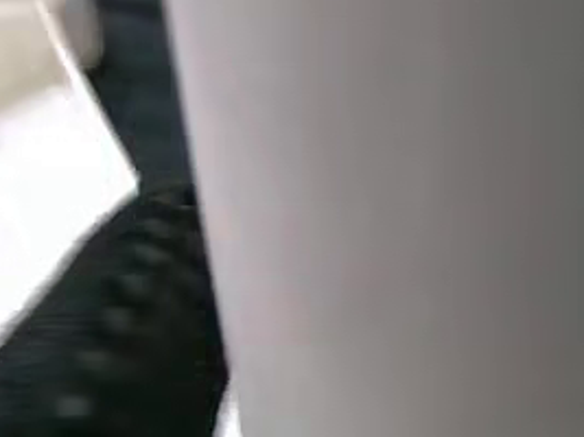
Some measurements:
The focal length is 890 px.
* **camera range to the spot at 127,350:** 0.070m.
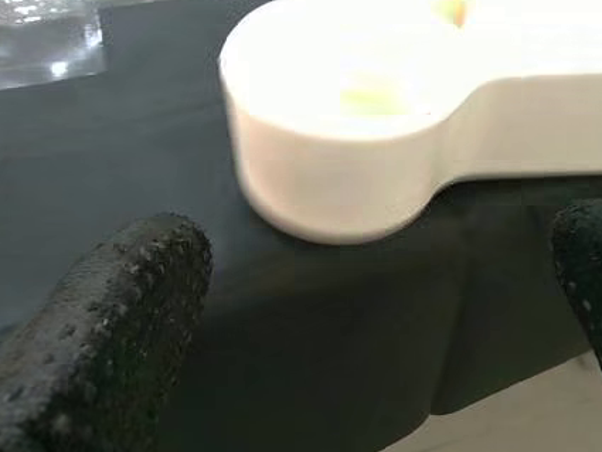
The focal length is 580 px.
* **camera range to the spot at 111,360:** 0.067m.
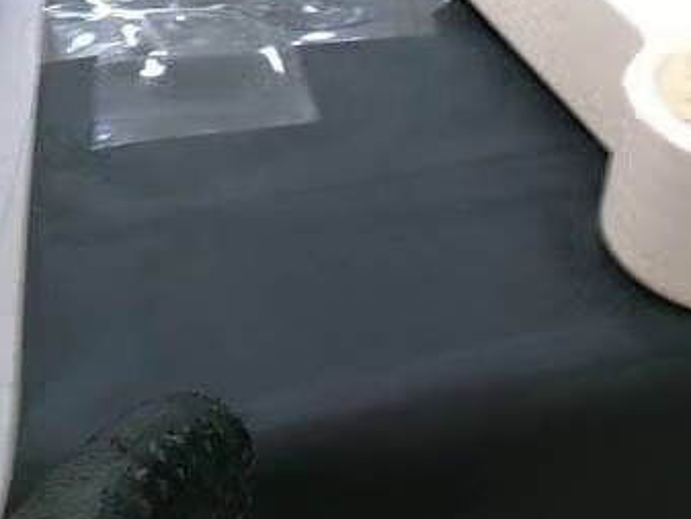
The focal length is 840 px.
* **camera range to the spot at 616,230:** 0.195m.
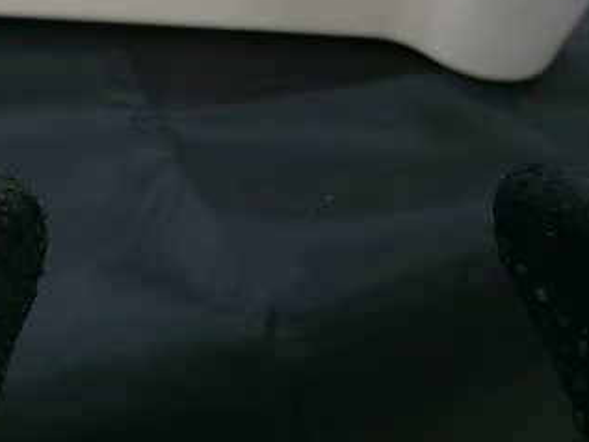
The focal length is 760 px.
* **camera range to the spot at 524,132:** 0.239m.
